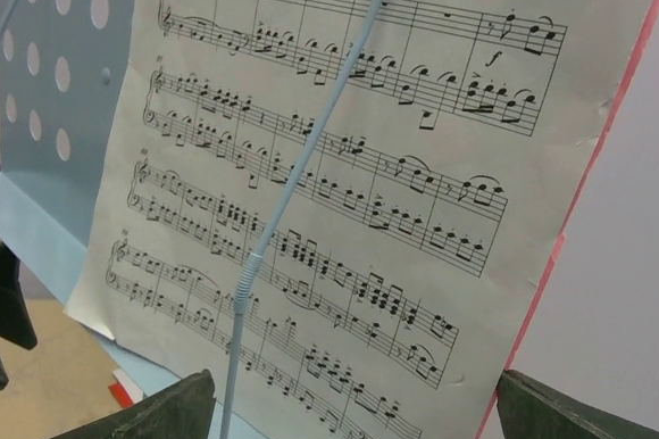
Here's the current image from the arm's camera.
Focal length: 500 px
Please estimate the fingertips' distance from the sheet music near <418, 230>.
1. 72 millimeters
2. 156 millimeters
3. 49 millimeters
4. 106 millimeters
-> 3. 49 millimeters
